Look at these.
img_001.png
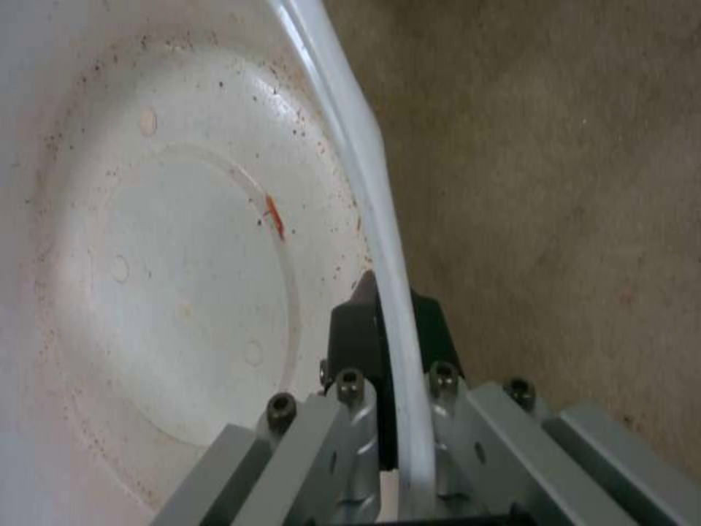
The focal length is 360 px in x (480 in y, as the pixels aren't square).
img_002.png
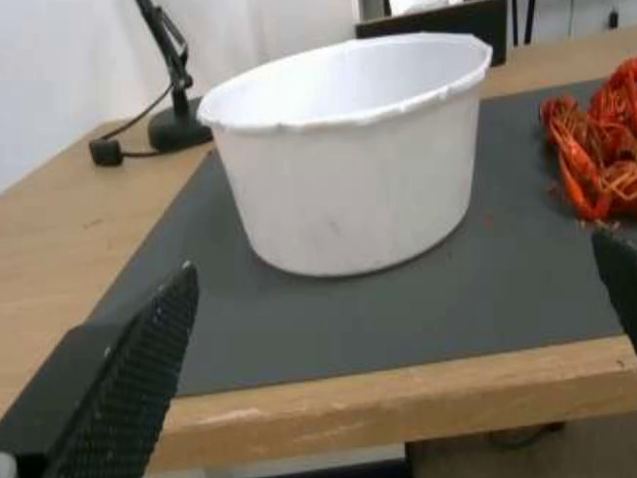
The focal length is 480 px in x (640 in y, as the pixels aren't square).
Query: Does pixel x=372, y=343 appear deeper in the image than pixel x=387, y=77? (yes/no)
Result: No.
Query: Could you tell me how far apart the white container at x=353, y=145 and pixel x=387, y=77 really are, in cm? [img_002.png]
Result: 18.9 cm.
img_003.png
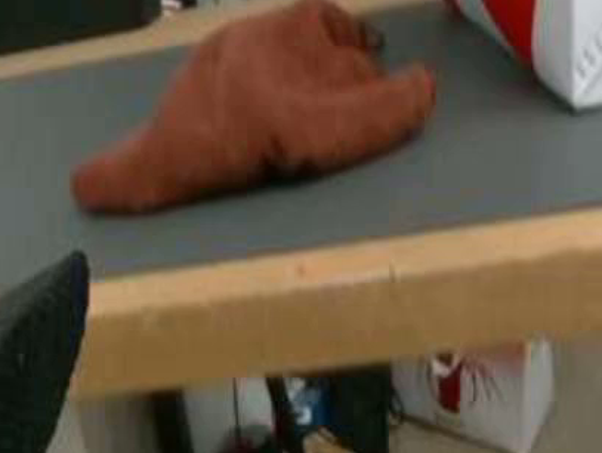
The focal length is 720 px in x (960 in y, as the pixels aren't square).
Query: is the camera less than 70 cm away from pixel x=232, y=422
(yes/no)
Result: No.
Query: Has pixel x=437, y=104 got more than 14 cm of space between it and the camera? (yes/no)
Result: Yes.
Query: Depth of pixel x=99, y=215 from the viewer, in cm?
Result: 29.5 cm.
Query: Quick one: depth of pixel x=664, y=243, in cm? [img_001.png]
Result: 59.0 cm.
